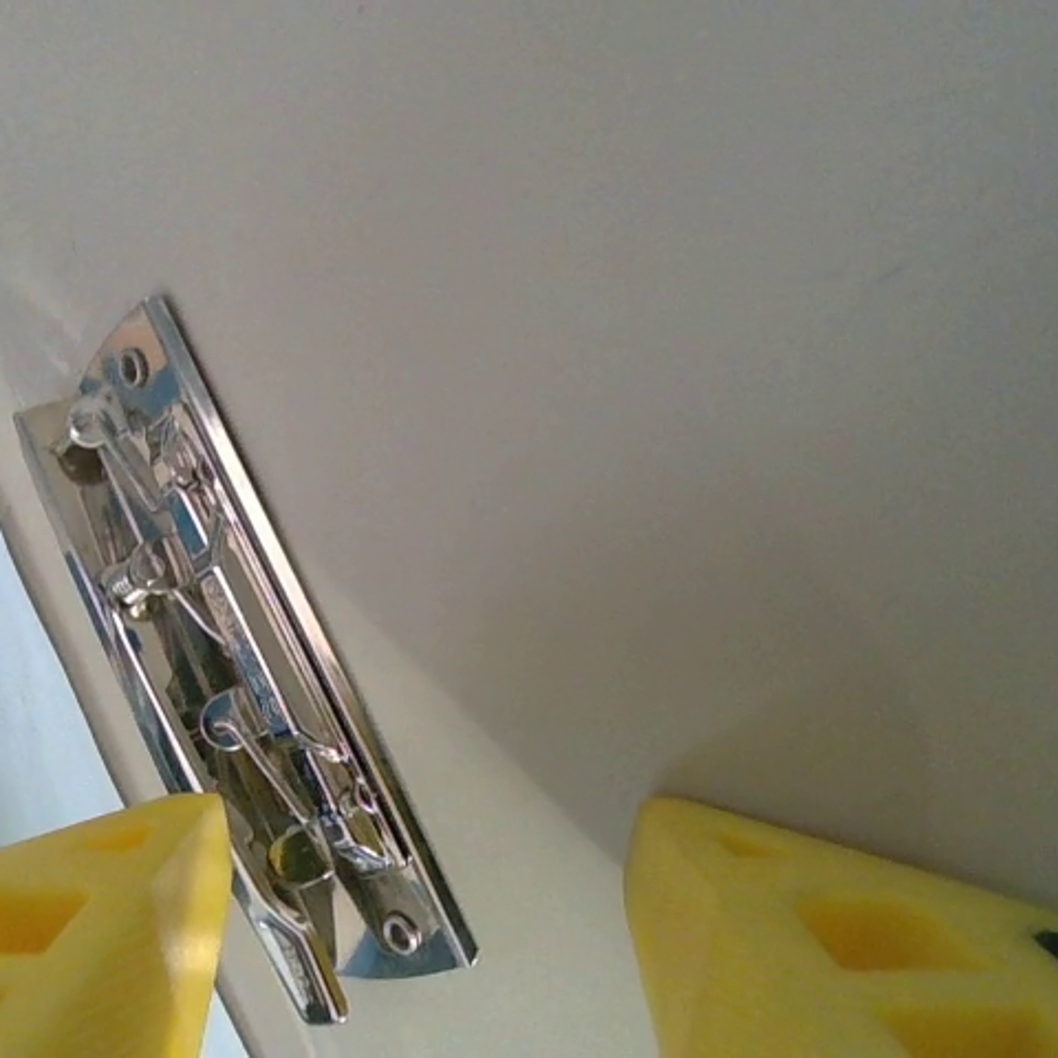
Need to know how long the metal clip at (247,710) is before moving on. Report lengths in millimetres. Answer: 103
What's the depth of the metal clip at (247,710) in this frame in millimetres? Answer: 124
